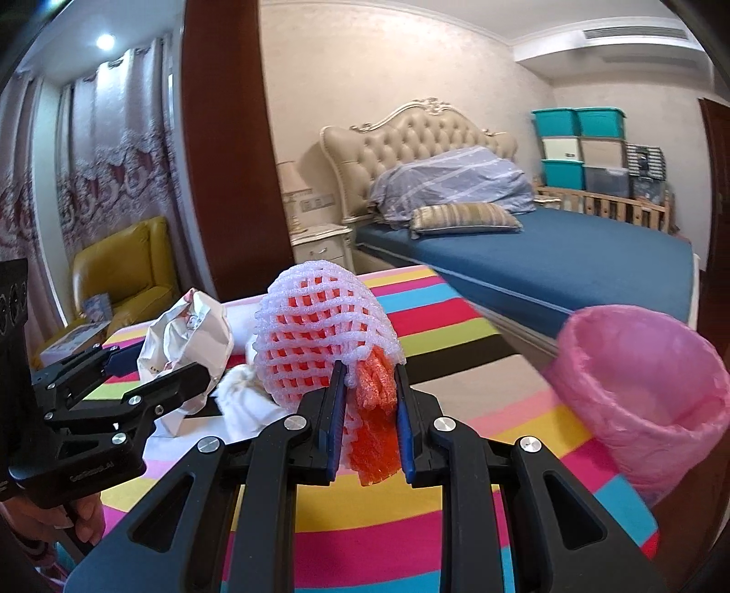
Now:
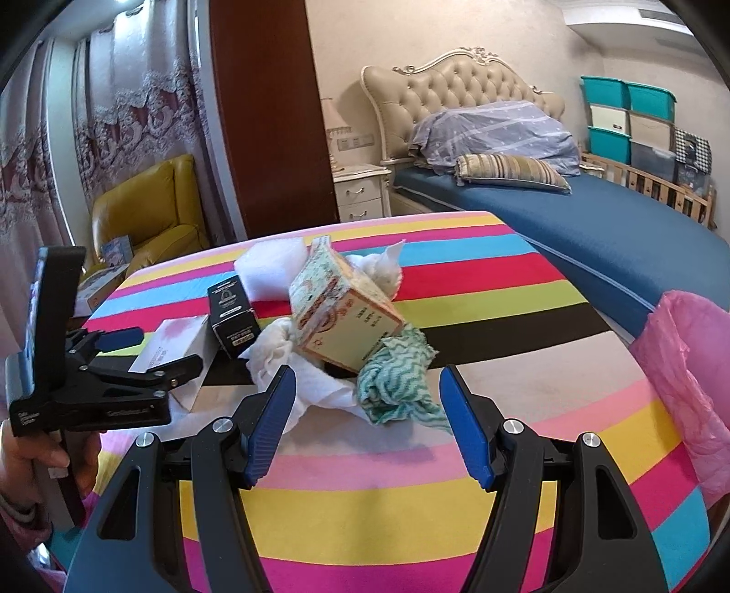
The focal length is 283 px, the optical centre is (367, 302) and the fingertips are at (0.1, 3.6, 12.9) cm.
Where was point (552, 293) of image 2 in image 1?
[468, 330]
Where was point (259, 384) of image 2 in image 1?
[225, 413]
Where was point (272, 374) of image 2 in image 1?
[234, 404]
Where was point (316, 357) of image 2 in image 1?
[266, 391]
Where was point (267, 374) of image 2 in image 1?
[230, 404]
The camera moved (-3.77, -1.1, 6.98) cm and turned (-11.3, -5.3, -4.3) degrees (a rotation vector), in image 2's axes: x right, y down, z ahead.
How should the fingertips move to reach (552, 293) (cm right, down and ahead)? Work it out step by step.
Match in image 1: (468, 330)
Lens distortion: too large to triangulate
Depth: about 24.4 cm
Right of the camera: about 18.9 cm
Down from the camera: about -0.8 cm
Offset = (right, down, depth) - fingertips = (18.9, -0.8, 24.4) - (0.1, 3.6, 12.9) = (18.8, -4.4, 11.5) cm
Between the fingers? no
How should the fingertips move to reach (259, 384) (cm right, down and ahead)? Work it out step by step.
Match in image 1: (225, 413)
Lens distortion: too large to triangulate
Depth: about 17.1 cm
Right of the camera: about -7.1 cm
Down from the camera: about 5.4 cm
Offset = (right, down, depth) - fingertips = (-7.1, 5.4, 17.1) - (0.1, 3.6, 12.9) = (-7.2, 1.8, 4.2) cm
Between the fingers? no
